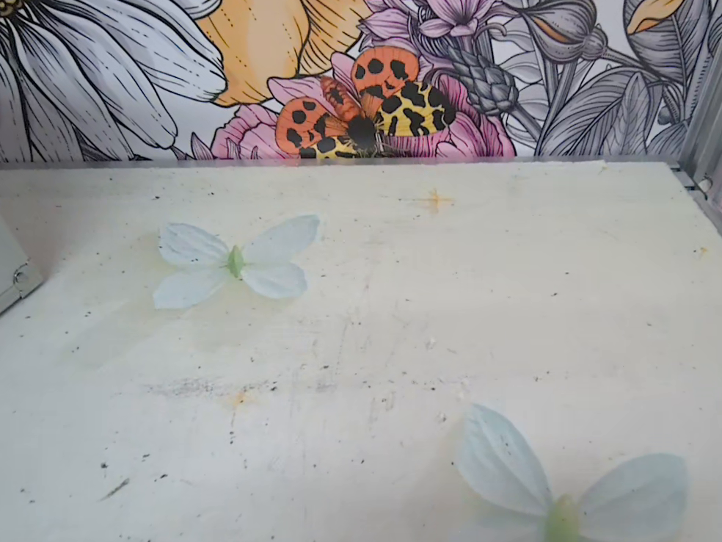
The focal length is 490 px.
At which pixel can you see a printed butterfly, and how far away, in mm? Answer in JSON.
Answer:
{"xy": [563, 526], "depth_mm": 187}

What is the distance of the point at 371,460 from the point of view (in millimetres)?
220

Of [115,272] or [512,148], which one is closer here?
[115,272]

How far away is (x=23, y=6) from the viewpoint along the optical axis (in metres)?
0.41

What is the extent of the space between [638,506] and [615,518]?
0.49 inches

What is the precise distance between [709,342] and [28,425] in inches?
13.79

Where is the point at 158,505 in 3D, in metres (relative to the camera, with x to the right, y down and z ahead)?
(-0.082, 0.093, 0.217)

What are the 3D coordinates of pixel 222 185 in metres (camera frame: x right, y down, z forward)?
(-0.099, -0.058, 0.403)

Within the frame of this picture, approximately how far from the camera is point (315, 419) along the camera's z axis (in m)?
0.24

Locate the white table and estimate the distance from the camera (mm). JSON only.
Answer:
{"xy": [289, 381], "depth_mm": 259}

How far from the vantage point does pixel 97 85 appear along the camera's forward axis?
44.0 centimetres

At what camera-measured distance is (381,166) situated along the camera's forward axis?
41.0 centimetres

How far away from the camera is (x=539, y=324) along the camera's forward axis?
27.1 cm

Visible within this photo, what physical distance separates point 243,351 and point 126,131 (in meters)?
0.27

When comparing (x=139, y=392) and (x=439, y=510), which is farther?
(x=139, y=392)

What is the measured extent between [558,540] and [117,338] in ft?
0.81

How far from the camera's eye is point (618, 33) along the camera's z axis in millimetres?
381

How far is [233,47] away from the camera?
1.358 ft

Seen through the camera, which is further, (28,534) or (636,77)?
(636,77)
